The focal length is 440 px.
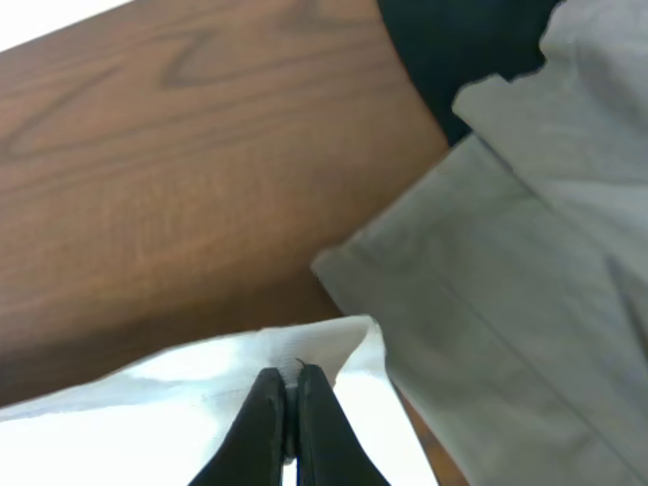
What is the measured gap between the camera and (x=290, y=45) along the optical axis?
0.882 feet

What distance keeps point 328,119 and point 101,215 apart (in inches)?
5.65

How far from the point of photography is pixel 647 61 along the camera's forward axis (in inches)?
6.86

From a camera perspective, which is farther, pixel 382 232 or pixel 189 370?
pixel 382 232

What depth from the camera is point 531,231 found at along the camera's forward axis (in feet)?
0.600

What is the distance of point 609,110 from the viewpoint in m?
0.179

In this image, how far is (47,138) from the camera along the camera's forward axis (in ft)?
0.917

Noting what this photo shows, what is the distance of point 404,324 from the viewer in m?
0.190

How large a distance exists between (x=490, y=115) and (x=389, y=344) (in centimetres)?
10.7

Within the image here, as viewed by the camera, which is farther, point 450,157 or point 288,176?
point 288,176

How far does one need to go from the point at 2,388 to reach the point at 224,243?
0.143 metres

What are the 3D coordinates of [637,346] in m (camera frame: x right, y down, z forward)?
(0.107, 0.035, 0.157)

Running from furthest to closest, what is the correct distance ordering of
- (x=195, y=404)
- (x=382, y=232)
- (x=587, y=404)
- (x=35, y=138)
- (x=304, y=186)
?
(x=35, y=138) > (x=304, y=186) > (x=382, y=232) > (x=195, y=404) > (x=587, y=404)

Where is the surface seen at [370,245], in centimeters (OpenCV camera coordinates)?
(2.2, 0.1, 21.0)

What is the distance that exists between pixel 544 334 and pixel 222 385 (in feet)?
0.422

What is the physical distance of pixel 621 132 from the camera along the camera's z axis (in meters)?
0.174

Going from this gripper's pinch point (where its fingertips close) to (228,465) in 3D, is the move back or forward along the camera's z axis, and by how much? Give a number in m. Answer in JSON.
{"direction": "back", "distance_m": 0.038}

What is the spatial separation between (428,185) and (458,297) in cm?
5.7

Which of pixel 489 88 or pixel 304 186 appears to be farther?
pixel 304 186

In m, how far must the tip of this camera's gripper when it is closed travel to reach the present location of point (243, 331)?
0.119

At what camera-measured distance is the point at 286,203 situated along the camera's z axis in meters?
0.230

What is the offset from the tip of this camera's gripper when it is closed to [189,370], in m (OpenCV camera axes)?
(-0.048, 0.018, 0.081)

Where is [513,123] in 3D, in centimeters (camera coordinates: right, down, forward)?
(7.9, -5.0, 18.8)

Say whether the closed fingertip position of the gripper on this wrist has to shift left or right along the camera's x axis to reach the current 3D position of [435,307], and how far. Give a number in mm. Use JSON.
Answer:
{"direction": "right", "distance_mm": 54}

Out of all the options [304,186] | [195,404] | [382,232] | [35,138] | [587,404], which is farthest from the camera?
[35,138]

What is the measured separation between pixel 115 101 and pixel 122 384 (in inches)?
7.55

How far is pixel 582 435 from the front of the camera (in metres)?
0.158
